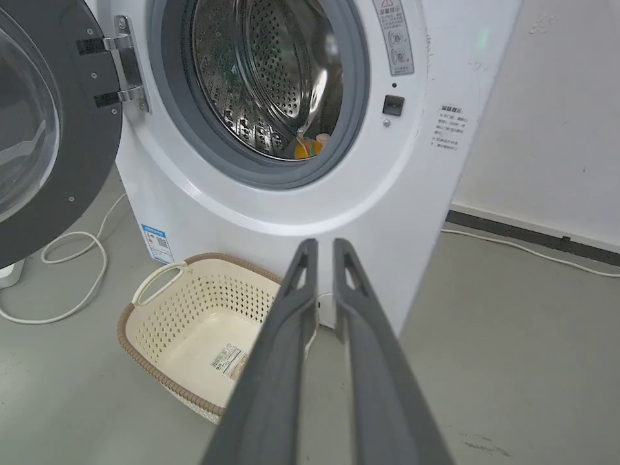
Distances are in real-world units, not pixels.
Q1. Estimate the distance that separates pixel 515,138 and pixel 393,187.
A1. 0.598 metres

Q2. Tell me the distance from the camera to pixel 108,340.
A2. 0.646 metres

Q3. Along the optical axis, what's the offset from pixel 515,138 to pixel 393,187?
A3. -0.383 metres

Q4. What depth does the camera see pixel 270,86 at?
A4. 0.815 metres

